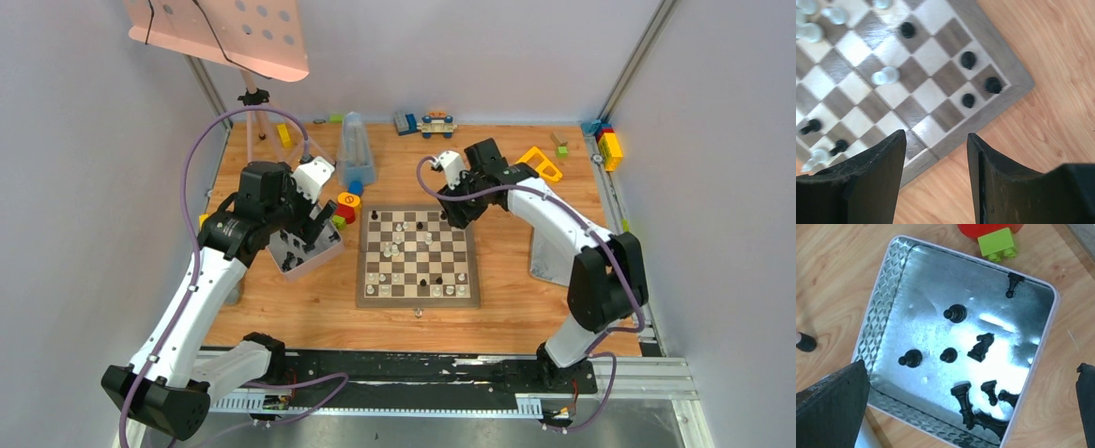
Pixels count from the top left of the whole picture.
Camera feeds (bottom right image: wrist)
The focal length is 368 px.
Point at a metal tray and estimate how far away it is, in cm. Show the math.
Location: (927, 286)
Opposite edges: (919, 429), (979, 259)
Size in pixels = sqrt((979 - 919)^2 + (429 - 259)^2) = 180 px
True size ≈ 18.1 cm
Depth = focal length * true size / size in pixels = 368 * 18.1 / 180 = 37.0 cm
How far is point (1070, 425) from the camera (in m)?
0.36
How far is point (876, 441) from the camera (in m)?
0.40
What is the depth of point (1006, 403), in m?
0.37
